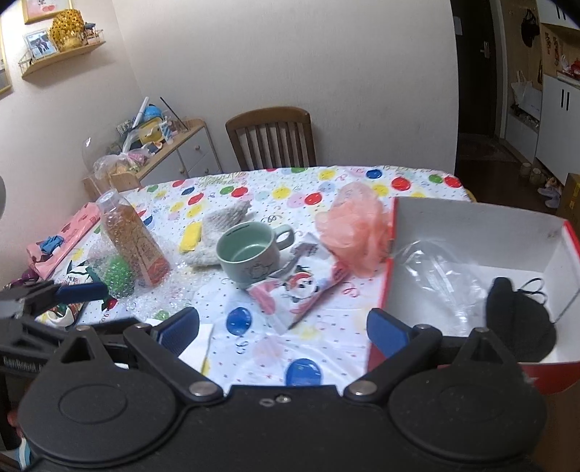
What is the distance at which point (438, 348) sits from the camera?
8.4 centimetres

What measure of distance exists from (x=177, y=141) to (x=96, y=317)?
93.0 centimetres

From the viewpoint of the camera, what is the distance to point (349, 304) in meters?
0.34

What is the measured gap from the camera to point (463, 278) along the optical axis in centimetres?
27.1

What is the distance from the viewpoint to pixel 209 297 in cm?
39.9

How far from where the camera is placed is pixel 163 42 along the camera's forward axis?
953mm

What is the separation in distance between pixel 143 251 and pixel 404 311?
15.81 inches

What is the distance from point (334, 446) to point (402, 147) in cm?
133.4

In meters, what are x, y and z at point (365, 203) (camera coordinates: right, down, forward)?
(0.106, -0.058, 0.343)

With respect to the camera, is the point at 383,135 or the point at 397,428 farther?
the point at 383,135

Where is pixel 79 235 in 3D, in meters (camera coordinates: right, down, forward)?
(-0.651, -0.038, 0.675)

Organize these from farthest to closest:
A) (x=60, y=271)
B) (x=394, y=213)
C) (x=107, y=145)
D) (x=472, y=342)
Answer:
(x=107, y=145), (x=60, y=271), (x=394, y=213), (x=472, y=342)

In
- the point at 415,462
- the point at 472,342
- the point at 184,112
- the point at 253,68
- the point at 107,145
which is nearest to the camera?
the point at 415,462

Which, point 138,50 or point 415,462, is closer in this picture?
point 415,462

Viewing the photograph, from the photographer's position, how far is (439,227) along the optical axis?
0.31m

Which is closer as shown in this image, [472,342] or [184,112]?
[472,342]

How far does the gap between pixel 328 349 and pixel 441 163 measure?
123.3 cm

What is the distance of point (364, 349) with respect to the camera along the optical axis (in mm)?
288

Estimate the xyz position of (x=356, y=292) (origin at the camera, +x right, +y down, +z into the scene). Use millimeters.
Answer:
(96, 60, 349)

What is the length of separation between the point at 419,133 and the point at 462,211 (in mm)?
1006

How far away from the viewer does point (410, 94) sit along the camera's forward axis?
3.145 feet

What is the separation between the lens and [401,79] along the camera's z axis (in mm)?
922

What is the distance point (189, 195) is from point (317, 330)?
0.52 m
